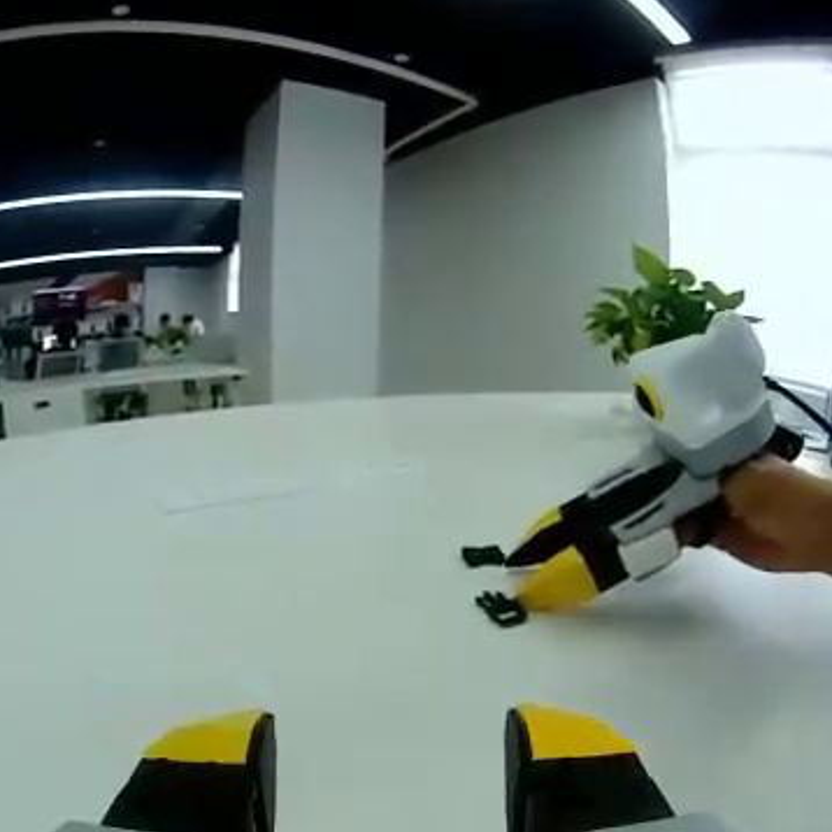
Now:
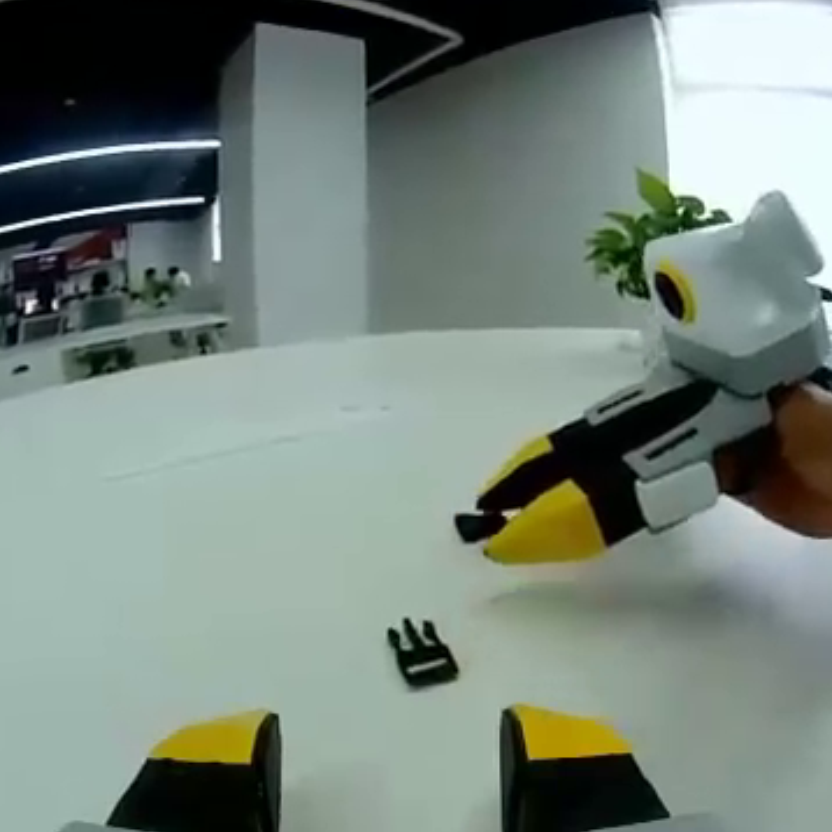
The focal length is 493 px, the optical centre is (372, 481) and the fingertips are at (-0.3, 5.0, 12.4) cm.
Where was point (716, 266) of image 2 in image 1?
[679, 378]
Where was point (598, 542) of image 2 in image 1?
[592, 590]
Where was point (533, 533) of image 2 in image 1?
[542, 585]
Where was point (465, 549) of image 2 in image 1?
[470, 575]
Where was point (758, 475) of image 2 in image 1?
[719, 529]
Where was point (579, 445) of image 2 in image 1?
[582, 514]
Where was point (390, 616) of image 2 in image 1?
[399, 649]
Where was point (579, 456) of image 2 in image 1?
[581, 522]
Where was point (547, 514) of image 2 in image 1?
[553, 571]
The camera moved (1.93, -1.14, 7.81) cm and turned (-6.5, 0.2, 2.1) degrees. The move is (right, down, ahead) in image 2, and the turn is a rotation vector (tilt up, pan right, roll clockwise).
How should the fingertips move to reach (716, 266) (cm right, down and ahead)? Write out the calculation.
Same point in image 1: (679, 378)
Lens distortion: too large to triangulate
Estimated depth ≈ 14.2 cm
Right of the camera ≈ 13.3 cm
Down from the camera ≈ -8.3 cm
From the fingertips = (right, down, depth) − fingertips = (13.3, -8.3, 14.2) − (-0.3, 5.0, 12.4) = (13.6, -13.3, 1.8) cm
Between the fingers? no
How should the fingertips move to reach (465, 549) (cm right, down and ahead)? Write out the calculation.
Same point in image 1: (470, 575)
Lens distortion: small
Corrected for the turn = (470, 575) rotated by (6.5, -0.2, -2.1) degrees = (469, 514)
Parallax in y = 514 − 549 = -35 px
Pixels from centre = 514 − 481 = 33 px
Depth = (focal length × move down − pixels from centre × move ahead) / parallax = (493 × (-1.14) − 33 × 7.81) / (-35) = (-562.02 − 257.73) / (-35) = -819.75 / (-35) = 23.4 cm
Right of the camera = (x − centre x) × depth / focal length = (465 − 372) × 23.4 / 493 = 4.4 cm
Down from the camera = (y − centre y) × depth / focal length = (549 − 481) × 23.4 / 493 = 3.2 cm
From the fingertips = (right, down, depth) − fingertips = (4.4, 3.2, 23.4) − (-0.3, 5.0, 12.4) = (4.7, -1.8, 11.0) cm
Between the fingers? no
